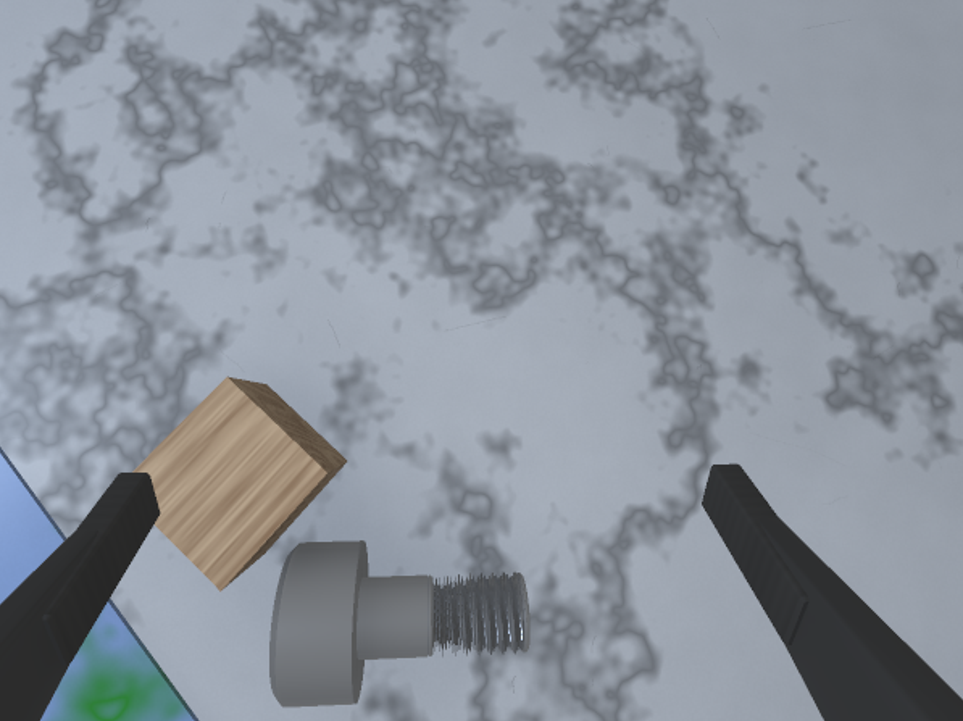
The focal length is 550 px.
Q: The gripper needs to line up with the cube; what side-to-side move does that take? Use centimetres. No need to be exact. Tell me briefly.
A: 5 cm to the left.
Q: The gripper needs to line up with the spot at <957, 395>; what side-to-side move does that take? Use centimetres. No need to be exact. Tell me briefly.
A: 18 cm to the right.
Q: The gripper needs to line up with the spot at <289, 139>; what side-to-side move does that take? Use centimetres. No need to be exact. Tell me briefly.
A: 5 cm to the left.
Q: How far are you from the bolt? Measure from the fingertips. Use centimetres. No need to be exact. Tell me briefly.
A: Roughly 6 cm.
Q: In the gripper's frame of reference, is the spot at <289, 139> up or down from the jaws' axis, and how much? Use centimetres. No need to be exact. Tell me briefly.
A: 5 cm up in the tool frame.
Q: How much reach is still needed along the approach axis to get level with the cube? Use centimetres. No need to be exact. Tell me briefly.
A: The cube is 3 cm ahead.
